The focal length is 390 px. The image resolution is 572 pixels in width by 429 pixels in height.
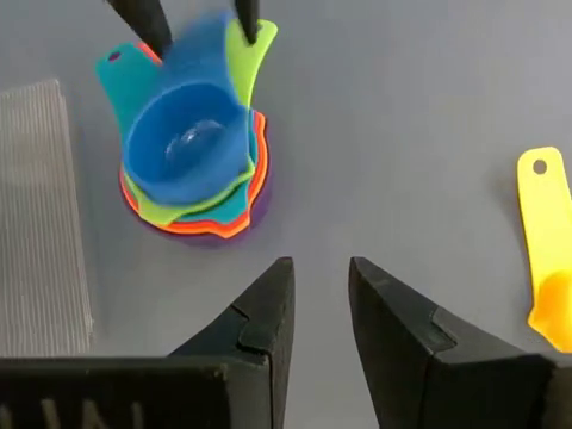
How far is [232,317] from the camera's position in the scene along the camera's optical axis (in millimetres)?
71

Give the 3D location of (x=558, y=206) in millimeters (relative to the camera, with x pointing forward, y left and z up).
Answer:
(239, -171, 5)

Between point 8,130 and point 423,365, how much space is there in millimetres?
333

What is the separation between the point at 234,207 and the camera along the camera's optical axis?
0.633ft

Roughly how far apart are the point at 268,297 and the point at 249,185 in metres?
0.124

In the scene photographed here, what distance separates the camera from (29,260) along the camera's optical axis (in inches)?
10.16

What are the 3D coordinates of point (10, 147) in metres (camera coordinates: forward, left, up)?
(0.285, 0.202, 0.049)

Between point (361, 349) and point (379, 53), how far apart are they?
25.2 centimetres

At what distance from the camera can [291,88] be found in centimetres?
28.3

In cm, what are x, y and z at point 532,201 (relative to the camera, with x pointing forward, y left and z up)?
(24.1, -15.6, 0.8)

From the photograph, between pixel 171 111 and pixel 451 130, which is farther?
pixel 451 130

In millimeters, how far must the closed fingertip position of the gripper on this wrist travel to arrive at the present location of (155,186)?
114

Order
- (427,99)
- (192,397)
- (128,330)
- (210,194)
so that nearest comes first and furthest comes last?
(192,397), (210,194), (128,330), (427,99)

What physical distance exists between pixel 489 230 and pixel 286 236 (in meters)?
0.129

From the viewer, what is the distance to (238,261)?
0.816 ft

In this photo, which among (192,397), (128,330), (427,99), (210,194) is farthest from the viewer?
(427,99)

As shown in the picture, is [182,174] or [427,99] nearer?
[182,174]

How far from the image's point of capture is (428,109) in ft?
0.890

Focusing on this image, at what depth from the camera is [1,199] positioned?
0.893 ft

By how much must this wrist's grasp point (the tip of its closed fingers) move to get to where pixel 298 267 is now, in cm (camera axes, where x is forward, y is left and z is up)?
(13.6, 0.4, -1.5)

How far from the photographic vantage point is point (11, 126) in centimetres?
28.9

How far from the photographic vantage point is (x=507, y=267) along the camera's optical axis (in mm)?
237

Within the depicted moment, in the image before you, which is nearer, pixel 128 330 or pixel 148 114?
pixel 148 114

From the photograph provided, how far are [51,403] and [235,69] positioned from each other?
7.81 inches

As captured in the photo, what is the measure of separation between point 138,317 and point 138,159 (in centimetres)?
10.4

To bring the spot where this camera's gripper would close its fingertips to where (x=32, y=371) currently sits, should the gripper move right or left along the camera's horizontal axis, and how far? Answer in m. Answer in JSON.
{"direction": "left", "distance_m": 0.035}

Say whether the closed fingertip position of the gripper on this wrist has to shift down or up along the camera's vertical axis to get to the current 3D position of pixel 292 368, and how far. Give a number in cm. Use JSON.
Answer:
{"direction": "down", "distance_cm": 7.3}
